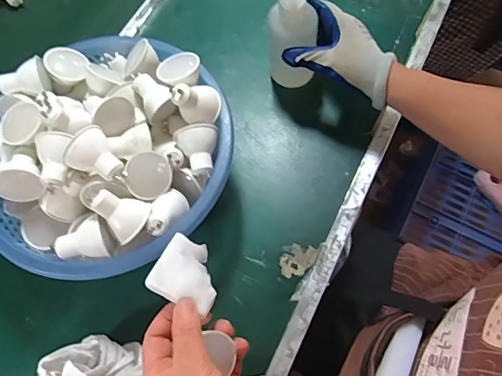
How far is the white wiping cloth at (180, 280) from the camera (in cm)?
37.0
